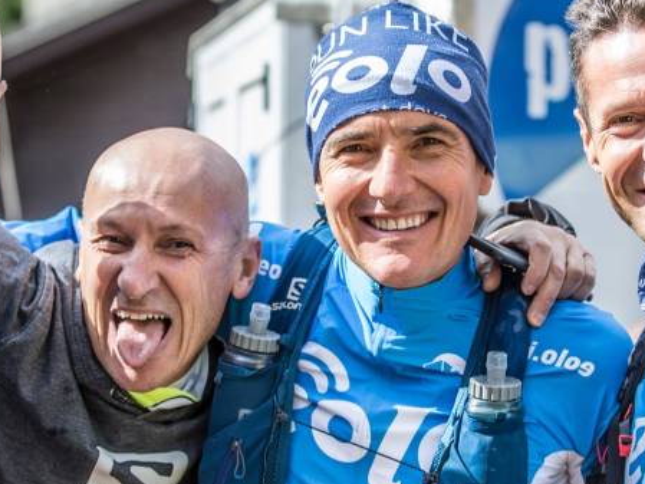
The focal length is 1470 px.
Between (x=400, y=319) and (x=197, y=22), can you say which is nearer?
(x=400, y=319)

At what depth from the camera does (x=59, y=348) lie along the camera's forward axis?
2807mm

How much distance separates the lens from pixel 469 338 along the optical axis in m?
2.79

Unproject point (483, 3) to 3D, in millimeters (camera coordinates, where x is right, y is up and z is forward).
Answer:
(508, 752, 4654)

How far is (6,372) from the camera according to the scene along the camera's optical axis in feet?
9.23

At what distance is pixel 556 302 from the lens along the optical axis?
2.87m

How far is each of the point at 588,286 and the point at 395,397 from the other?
462 millimetres

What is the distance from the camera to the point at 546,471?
8.89 feet

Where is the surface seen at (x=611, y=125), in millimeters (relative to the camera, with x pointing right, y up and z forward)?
(515, 207, 2628)

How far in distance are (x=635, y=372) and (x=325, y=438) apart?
1.91ft

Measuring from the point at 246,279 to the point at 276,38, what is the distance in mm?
2460

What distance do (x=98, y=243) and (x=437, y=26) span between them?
0.78 m

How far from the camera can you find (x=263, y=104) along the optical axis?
540 cm

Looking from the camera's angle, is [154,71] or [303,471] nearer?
[303,471]

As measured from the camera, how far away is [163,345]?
8.98ft

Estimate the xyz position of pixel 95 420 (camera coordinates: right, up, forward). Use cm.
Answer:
(-43, -34, 279)

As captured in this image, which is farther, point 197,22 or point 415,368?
point 197,22

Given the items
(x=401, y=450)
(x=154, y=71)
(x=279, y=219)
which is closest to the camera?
(x=401, y=450)

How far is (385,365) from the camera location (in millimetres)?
2768

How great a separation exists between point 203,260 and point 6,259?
1.44 ft

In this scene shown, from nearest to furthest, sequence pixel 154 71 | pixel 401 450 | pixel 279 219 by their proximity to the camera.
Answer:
pixel 401 450
pixel 279 219
pixel 154 71

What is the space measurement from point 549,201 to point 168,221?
217 cm

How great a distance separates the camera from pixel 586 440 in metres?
2.75
